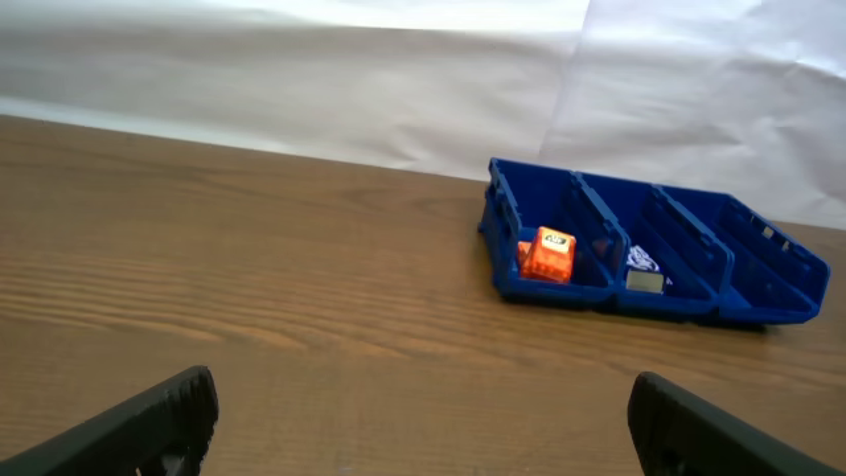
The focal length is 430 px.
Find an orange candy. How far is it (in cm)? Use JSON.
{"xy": [547, 265], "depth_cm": 38.5}
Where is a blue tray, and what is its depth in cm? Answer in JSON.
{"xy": [747, 278], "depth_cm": 45.7}
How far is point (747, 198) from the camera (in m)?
0.65
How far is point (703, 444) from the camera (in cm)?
6.7
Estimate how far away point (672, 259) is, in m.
0.44
